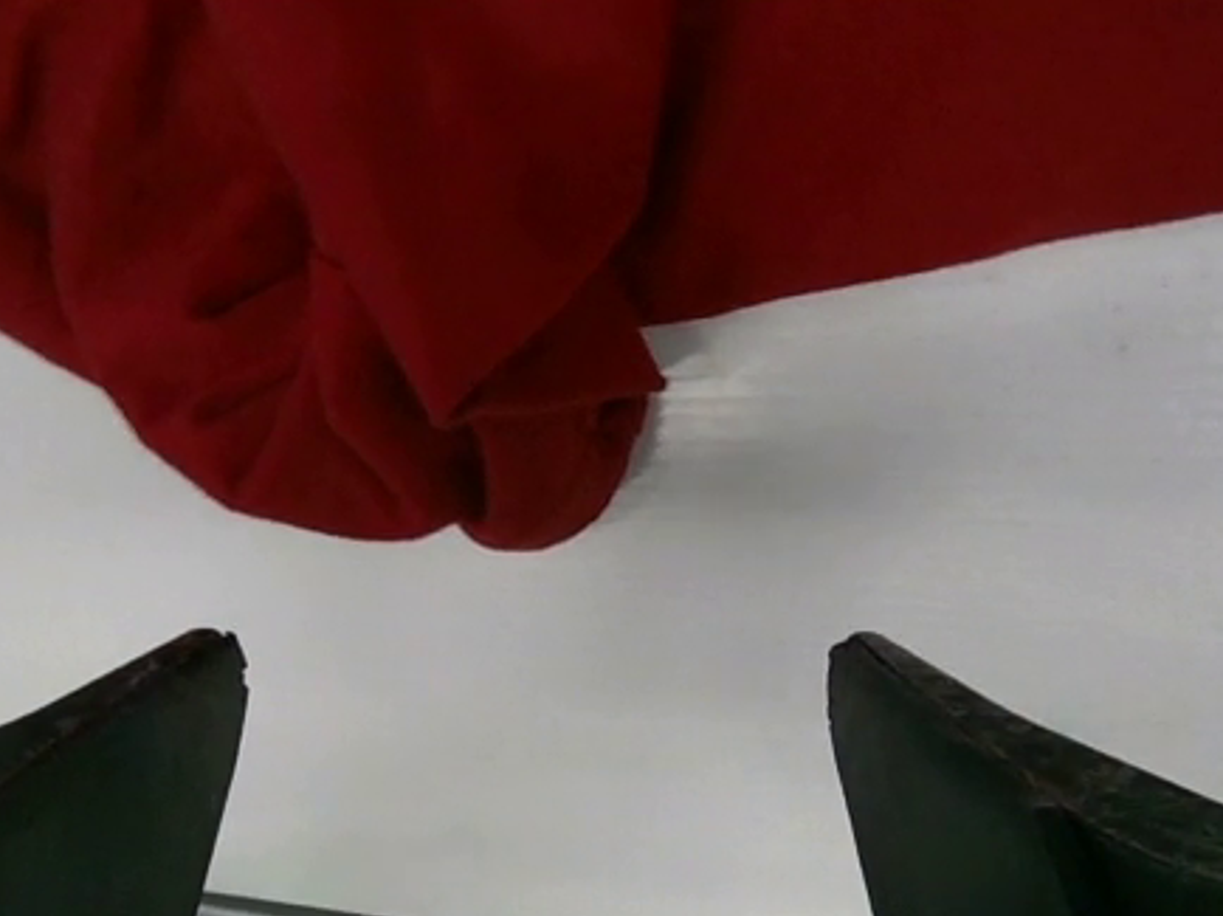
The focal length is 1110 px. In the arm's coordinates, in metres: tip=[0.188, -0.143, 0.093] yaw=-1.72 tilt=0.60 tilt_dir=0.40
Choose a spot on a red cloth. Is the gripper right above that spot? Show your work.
Red cloth: pixel (333, 153)
Spot straight below the gripper: (678, 472)
Error right in the picture ≈ -0.039 m
Error up in the picture ≈ 0.064 m
Picture right, in the arm's axes = (cos(yaw), sin(yaw)) = (cos(-1.72), sin(-1.72)) = (-0.149, -0.989)
Picture up, in the arm's axes = (-sin(yaw), cos(yaw)) = (0.989, -0.149)
Move = error right × picture right + error up × picture up = -0.039 × (-0.149, -0.989) + 0.064 × (0.989, -0.149) = (0.069, 0.029) m
Target = tip + move = (0.188, -0.143) + (0.069, 0.029) = (0.257, -0.114) m
Distance to move = √(0.069² + 0.029²) = 0.075 m
Lined up (within 0.02 m)? 0.075 ≥ 0.02, so no
